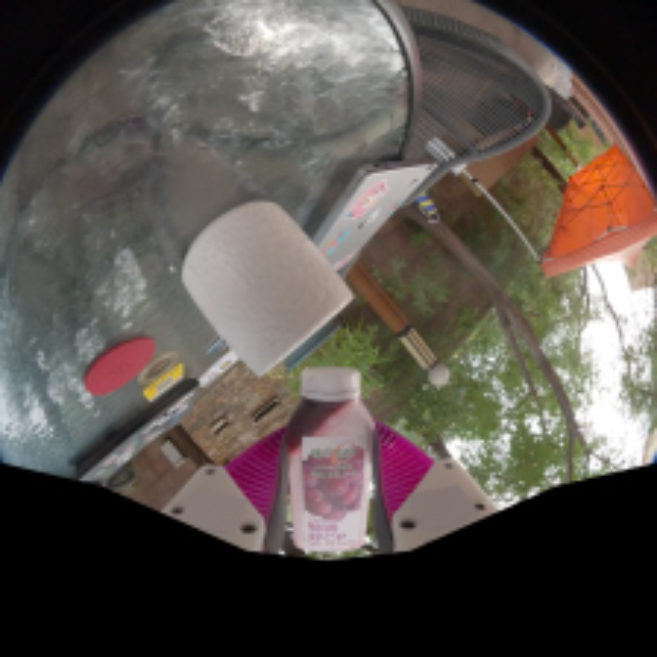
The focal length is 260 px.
Taking depth into account, the point at column 268, row 344 and the white cup located at column 265, row 285 are 0.036 meters apart.
The camera is separated from the white cup located at column 265, row 285 by 0.149 meters.
Going straight from the point at column 288, row 165 to the grey metallic table located at column 148, row 177 covers 0.106 meters.
From the lens, the grey metallic table located at column 148, row 177 is about 0.082 meters away.
From the lens, the point at column 288, row 165 is about 0.159 meters away.
The distance from the camera to the point at column 142, row 417 is 0.344 meters.
The segment joining the point at column 203, row 227 and the point at column 250, row 341 has a length of 0.087 meters.
